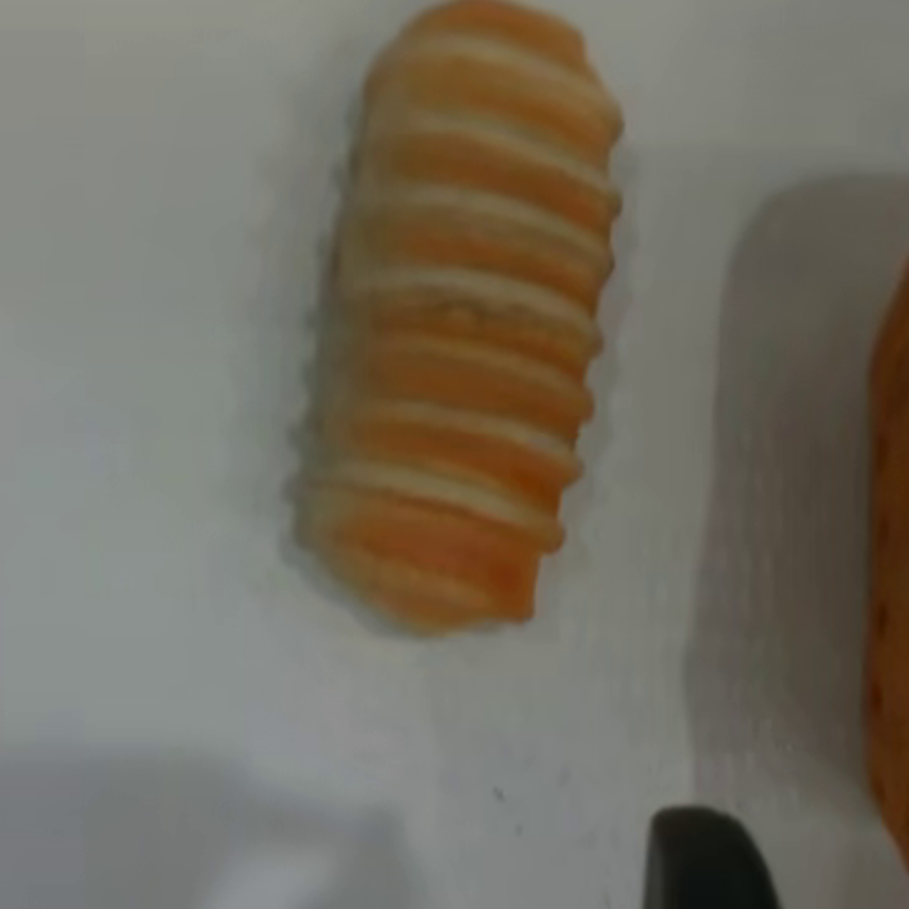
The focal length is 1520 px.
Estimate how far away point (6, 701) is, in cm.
33.2
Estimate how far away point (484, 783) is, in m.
0.351
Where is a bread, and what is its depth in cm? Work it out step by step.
Position in the image: (471, 265)
Opposite edges: (422, 628), (508, 4)
Size in pixels = √((508 - 422)² + (628 - 4)²) = 630 px
Real size ≈ 14.6 cm
Distance = focal length × real size / size in pixels = 1520 × 14.6 / 630 = 35.2 cm
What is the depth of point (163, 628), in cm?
34.2
